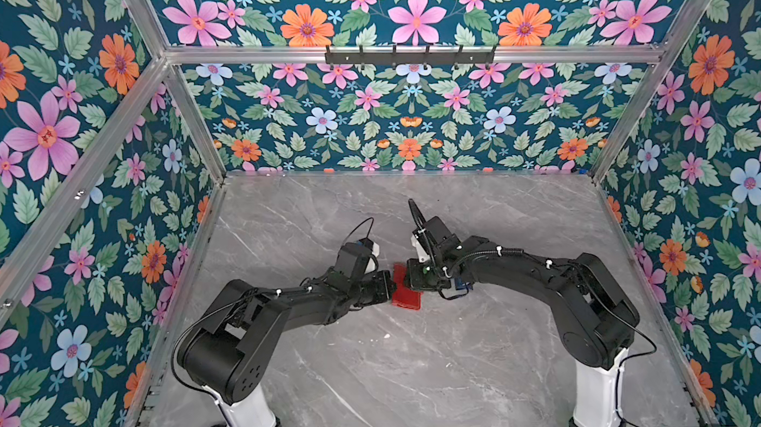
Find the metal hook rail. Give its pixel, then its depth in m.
(361, 58), 0.941 m
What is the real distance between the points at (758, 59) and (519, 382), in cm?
76.7
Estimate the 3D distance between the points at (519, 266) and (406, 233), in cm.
51.6
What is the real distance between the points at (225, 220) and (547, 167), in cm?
99.1
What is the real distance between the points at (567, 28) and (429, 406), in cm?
89.5
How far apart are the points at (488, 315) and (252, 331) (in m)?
0.62
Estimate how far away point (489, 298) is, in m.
0.97
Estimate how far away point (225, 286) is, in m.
0.53
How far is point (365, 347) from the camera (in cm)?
89.9
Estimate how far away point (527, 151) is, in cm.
120.7
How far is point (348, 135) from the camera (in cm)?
116.9
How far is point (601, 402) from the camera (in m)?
0.59
